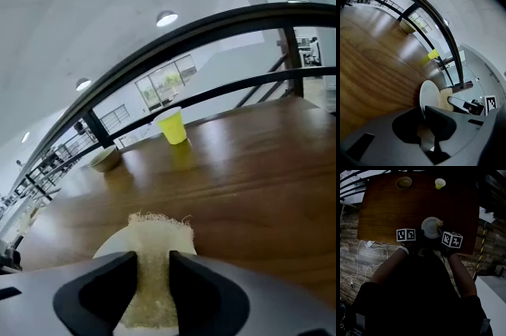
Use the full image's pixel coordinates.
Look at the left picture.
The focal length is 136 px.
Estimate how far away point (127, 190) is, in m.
0.300
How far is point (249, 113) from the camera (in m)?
0.299
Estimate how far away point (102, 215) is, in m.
0.274
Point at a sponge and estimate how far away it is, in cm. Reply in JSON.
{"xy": [155, 254], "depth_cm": 10.4}
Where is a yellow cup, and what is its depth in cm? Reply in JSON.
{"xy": [174, 125], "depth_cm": 31.2}
